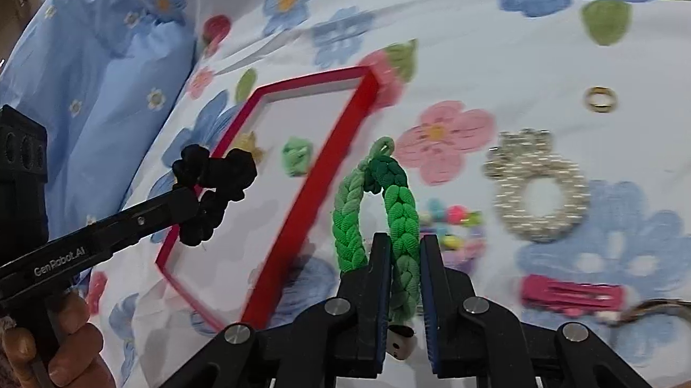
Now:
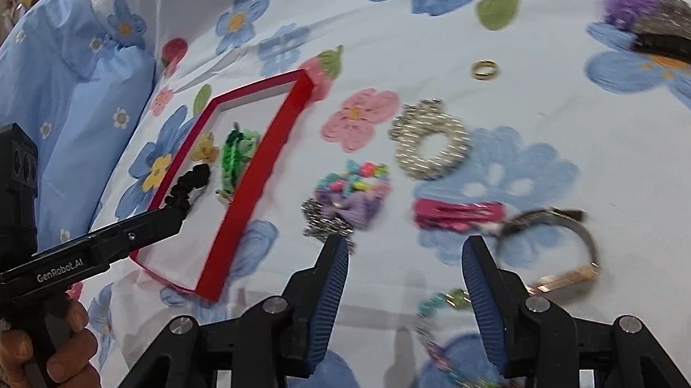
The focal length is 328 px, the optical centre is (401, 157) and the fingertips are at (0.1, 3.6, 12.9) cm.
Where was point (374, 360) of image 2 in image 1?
out of view
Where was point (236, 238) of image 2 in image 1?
[284, 272]
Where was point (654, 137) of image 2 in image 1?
out of view
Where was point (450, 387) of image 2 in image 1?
out of view
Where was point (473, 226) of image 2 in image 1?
[588, 312]
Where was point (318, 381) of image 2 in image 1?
out of view
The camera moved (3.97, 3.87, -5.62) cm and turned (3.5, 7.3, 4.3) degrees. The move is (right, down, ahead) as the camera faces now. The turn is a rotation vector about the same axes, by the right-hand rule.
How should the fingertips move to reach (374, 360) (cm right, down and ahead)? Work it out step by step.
Same point in image 1: out of view, so can't triangulate
Estimated depth ≈ 16.1 cm
Right of the camera ≈ -1.5 cm
Down from the camera ≈ 11.5 cm
Offset = (right, down, depth) − fingertips = (-1.5, 11.5, 16.1) − (0.1, 3.6, 12.9) = (-1.6, 7.9, 3.2) cm
Between the fingers? no
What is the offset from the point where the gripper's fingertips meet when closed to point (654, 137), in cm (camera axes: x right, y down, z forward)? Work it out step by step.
Same point in image 1: out of view, so can't triangulate
Estimated depth ≈ 17.6 cm
Right of the camera ≈ 17.5 cm
Down from the camera ≈ -1.4 cm
Offset = (right, down, depth) − fingertips = (17.5, -1.4, 17.6) − (0.1, 3.6, 12.9) = (17.4, -5.0, 4.7) cm
Between the fingers? no
